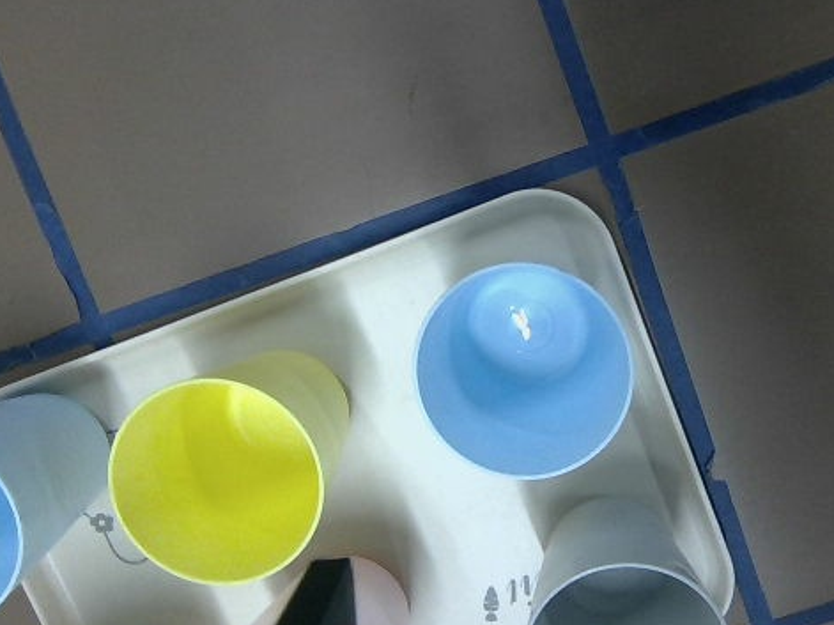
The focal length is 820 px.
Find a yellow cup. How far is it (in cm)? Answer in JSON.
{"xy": [213, 466], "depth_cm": 32.5}
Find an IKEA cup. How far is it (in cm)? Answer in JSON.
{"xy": [523, 369], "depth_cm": 35.3}
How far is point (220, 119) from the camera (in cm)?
34.4
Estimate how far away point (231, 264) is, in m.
0.354
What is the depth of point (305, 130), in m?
0.345
